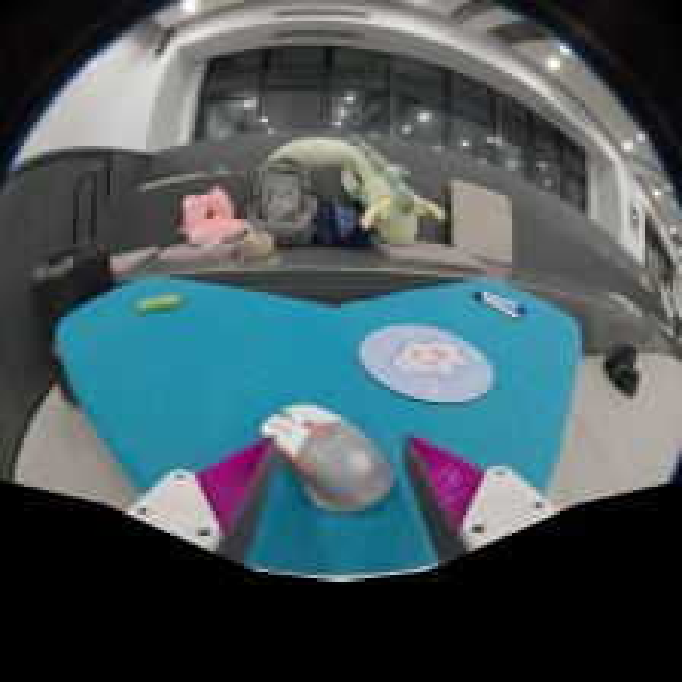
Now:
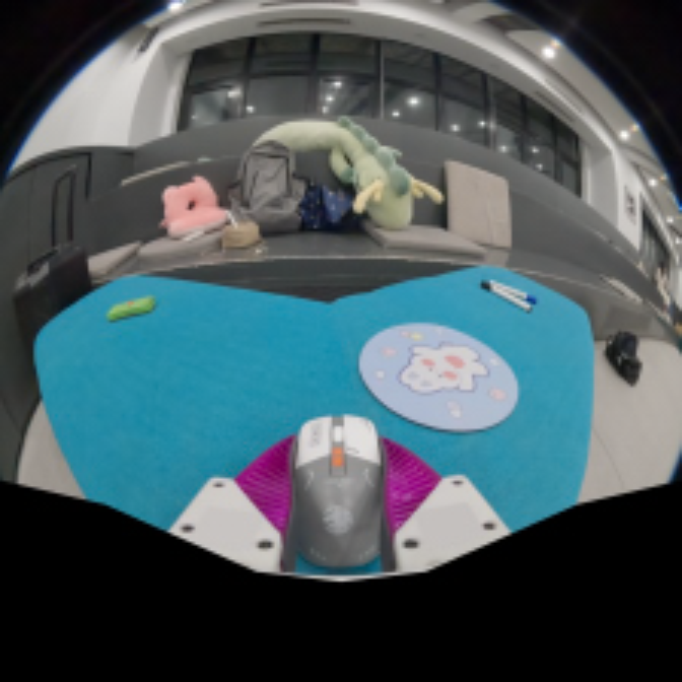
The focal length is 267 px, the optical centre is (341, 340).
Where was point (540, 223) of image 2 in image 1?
[541, 239]
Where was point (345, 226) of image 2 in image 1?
[354, 241]
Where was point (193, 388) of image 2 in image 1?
[222, 365]
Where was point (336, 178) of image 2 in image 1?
[346, 195]
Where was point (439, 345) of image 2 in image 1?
[428, 341]
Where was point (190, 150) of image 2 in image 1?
[207, 161]
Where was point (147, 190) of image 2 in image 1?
[166, 197]
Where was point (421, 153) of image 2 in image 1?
[428, 171]
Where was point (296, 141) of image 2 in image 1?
[310, 159]
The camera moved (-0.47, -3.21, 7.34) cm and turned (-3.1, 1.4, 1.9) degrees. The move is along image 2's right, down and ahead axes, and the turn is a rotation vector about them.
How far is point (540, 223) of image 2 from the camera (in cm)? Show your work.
Match in image 1: (541, 239)
Lens distortion: too large to triangulate
Depth ≈ 134.7 cm
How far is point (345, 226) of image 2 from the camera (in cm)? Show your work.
Match in image 1: (354, 241)
Lens distortion: too large to triangulate
Depth ≈ 117.8 cm
